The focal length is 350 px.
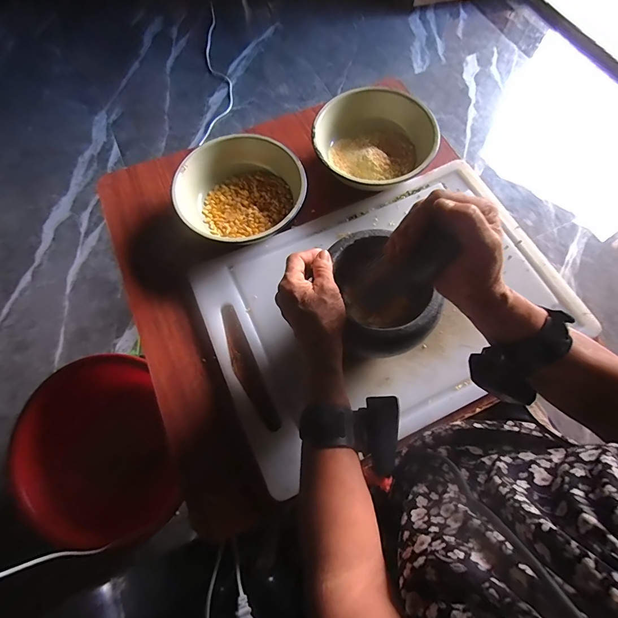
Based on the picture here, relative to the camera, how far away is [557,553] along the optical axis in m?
0.203

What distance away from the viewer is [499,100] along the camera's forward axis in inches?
55.81

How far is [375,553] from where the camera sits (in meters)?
0.280

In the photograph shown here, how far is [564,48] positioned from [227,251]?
7.554 ft

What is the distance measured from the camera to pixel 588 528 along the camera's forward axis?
0.206 meters

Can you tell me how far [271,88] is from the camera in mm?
1330

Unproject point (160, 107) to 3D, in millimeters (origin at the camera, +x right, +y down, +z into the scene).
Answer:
(-534, -723, 1259)

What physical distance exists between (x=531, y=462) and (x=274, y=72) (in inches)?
59.86

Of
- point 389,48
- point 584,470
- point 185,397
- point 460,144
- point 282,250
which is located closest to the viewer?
point 584,470

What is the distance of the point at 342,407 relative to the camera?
1.067 feet

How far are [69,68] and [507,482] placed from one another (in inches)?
71.69

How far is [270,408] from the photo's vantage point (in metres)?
0.437

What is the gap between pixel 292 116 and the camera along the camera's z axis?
2.058 ft

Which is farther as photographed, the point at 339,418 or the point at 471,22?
the point at 471,22

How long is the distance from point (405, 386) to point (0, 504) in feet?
2.672

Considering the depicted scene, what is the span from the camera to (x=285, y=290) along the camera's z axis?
0.353 metres

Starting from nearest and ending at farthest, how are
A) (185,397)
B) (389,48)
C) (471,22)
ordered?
(185,397) → (389,48) → (471,22)

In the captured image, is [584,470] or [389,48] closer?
[584,470]

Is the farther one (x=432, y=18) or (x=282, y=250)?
(x=432, y=18)

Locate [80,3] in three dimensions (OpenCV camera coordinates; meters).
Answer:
(-0.926, -1.238, 1.422)

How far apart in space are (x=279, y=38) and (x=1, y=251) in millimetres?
1251

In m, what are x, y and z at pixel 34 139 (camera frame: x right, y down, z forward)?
(-0.938, -0.581, 1.200)

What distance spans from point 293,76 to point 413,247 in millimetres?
1370
